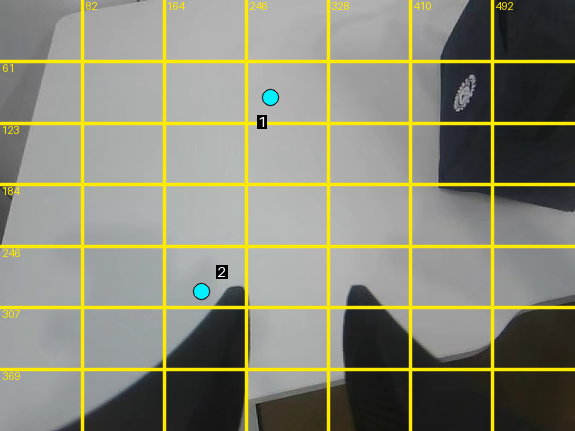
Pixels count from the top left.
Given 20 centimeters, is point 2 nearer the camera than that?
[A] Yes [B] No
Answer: [B] No
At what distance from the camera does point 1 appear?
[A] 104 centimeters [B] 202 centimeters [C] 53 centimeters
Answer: [C] 53 centimeters
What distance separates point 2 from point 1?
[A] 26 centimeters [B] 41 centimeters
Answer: [A] 26 centimeters
